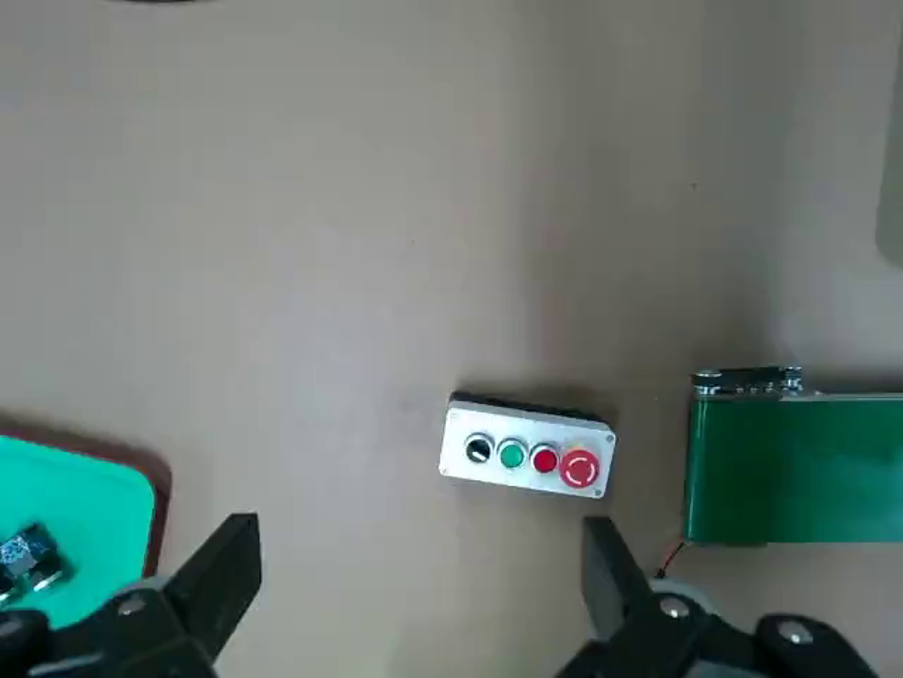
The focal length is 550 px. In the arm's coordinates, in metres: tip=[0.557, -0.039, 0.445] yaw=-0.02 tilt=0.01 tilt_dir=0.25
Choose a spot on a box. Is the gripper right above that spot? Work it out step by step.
Box: at (526, 455)
Going straight down, the gripper lands at: (449, 342)
Gap right in the image ≈ 0.077 m
Gap up in the image ≈ -0.104 m
Image right, in the arm's axes = (cos(yaw), sin(yaw)) = (cos(-0.02), sin(-0.02)) = (1.000, -0.020)
Image up, in the arm's axes = (-sin(yaw), cos(yaw)) = (0.020, 1.000)
Move = gap right · image right + gap up · image up = 0.077 · (1.000, -0.020) + (-0.104) · (0.020, 1.000) = (0.075, -0.106) m
Goal = tip + move = (0.557, -0.039) + (0.075, -0.106) = (0.632, -0.145) m
Length of the move = √(0.075² + (-0.106)²) = 0.130 m
Lined up (within 0.02 m)? 0.130 ≥ 0.02, so no
